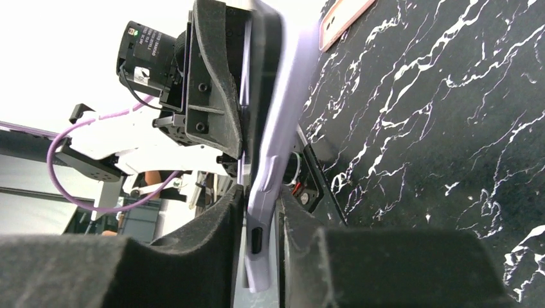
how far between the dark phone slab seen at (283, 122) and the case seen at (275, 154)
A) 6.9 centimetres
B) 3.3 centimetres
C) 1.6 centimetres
C)
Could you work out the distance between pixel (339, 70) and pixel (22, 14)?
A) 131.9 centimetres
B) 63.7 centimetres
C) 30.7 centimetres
B)
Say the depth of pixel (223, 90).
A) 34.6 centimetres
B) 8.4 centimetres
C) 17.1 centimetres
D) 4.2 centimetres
C)
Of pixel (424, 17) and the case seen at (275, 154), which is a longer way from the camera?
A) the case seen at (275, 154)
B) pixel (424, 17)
B)
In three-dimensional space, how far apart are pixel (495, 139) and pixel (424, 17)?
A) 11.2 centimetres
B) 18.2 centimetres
B)
